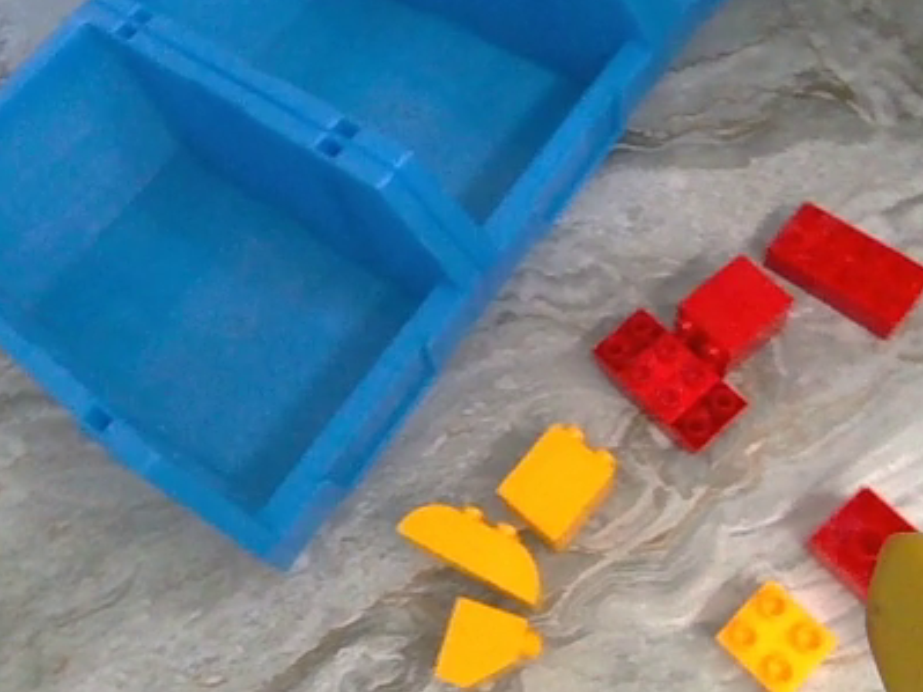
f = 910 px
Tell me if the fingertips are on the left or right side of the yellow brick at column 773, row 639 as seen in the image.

Left

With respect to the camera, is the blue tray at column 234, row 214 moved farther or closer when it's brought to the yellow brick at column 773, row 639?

Closer

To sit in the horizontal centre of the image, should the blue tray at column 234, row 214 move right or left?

Right

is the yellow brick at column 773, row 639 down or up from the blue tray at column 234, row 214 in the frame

Down

